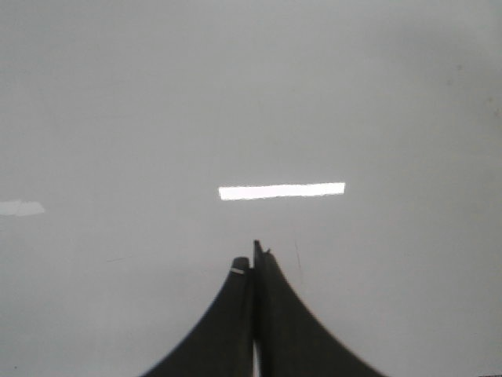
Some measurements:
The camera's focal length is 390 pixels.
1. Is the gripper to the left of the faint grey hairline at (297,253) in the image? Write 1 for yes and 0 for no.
1
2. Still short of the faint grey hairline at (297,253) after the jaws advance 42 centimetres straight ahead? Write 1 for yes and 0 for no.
0
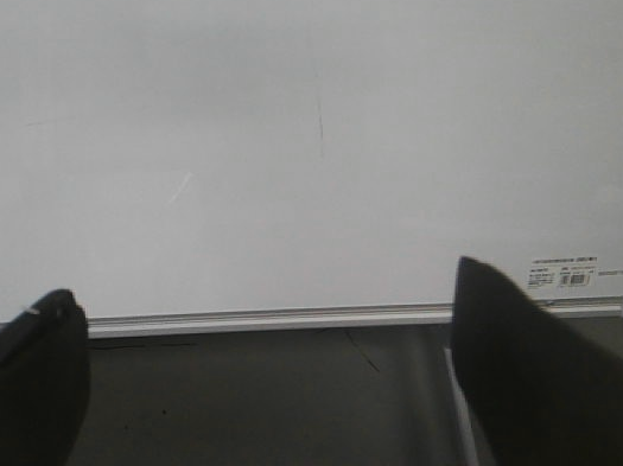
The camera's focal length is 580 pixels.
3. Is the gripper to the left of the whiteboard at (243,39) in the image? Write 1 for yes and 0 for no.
0
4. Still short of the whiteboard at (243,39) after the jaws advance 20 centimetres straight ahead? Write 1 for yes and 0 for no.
1
